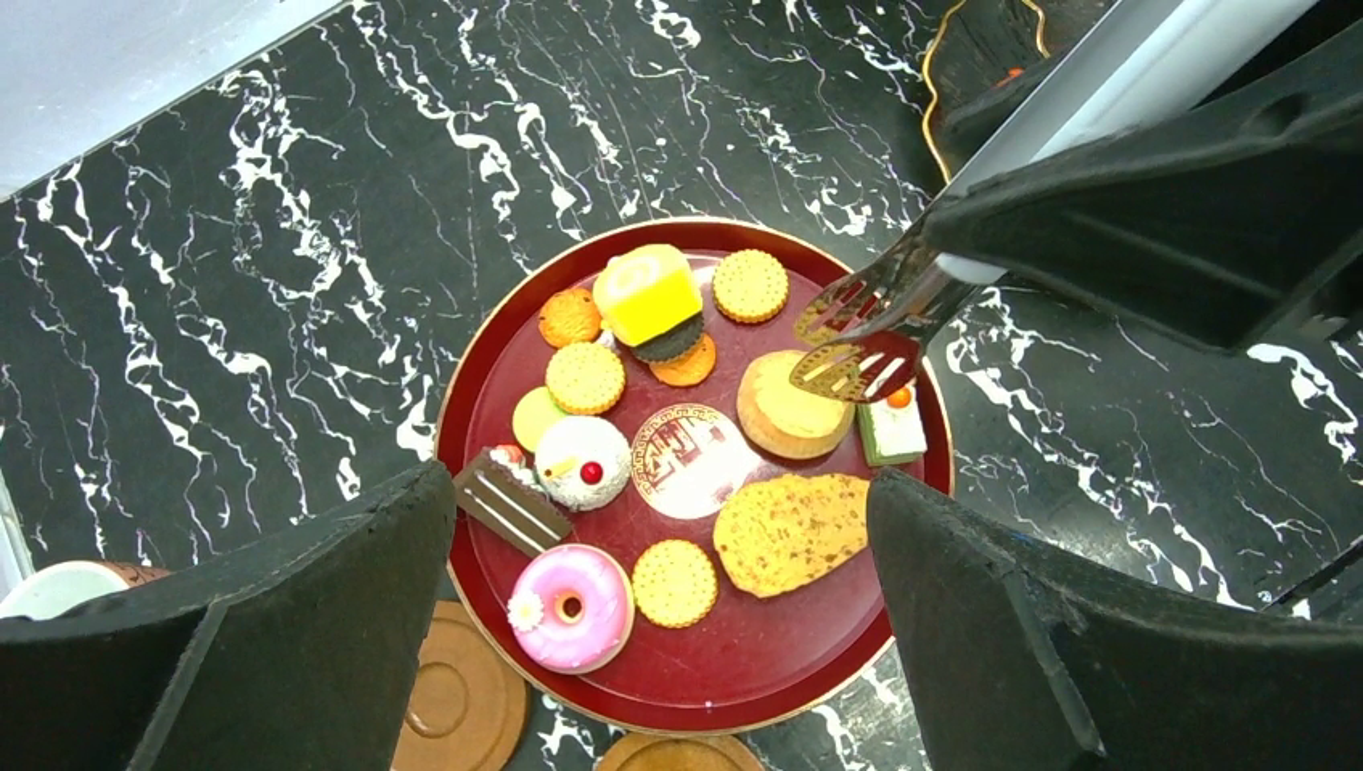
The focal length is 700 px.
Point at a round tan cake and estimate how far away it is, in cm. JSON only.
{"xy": [789, 408], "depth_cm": 38.4}
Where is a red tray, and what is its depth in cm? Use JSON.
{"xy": [789, 635], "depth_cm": 39.1}
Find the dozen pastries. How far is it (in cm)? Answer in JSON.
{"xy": [651, 296], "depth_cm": 40.4}
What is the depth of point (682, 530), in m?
0.411
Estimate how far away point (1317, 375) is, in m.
0.406
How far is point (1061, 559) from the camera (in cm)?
9.3
